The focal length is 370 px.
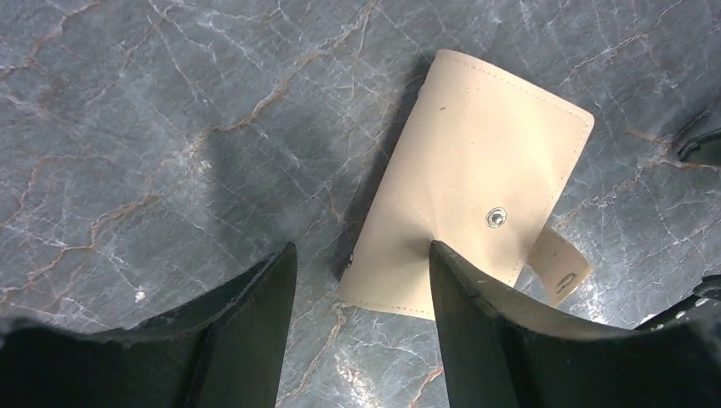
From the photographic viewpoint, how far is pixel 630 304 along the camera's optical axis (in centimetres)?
20.7

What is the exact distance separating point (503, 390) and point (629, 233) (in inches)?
6.61

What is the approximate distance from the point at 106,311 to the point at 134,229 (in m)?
0.037

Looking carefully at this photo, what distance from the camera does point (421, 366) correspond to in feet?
0.607

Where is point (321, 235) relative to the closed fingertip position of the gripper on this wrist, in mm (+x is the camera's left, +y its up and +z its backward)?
(17, 6, -4)

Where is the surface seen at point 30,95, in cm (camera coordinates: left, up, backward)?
(10.9, 3.6, -11.8)

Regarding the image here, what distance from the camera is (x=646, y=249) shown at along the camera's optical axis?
19.8 cm

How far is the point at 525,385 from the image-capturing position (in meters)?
0.060

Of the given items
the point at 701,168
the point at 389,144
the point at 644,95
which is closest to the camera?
the point at 389,144

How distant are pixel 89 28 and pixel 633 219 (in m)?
0.248

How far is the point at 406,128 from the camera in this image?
0.140 metres

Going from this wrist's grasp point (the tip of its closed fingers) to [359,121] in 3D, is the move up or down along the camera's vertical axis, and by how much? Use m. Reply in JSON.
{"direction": "up", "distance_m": 0.051}

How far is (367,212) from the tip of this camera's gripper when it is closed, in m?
0.017

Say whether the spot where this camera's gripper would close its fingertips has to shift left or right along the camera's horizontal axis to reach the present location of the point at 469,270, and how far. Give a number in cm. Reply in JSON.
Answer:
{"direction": "right", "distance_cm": 3.3}

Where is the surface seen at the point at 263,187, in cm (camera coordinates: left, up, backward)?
(4.0, 0.7, -14.3)

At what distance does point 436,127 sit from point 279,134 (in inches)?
2.31

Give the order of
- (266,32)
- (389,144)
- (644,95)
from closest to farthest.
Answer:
(266,32), (389,144), (644,95)

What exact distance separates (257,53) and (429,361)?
16.1 cm

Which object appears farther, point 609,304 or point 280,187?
point 609,304

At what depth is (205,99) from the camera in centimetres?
13.0

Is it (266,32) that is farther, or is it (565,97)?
(565,97)

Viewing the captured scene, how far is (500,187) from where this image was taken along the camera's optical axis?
0.483 feet

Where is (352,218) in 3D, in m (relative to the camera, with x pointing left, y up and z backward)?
(0.006, -0.006, -0.155)

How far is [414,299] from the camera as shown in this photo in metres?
0.158

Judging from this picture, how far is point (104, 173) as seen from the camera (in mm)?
129

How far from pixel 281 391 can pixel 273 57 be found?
14.6 centimetres

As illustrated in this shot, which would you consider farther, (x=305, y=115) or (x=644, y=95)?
(x=644, y=95)
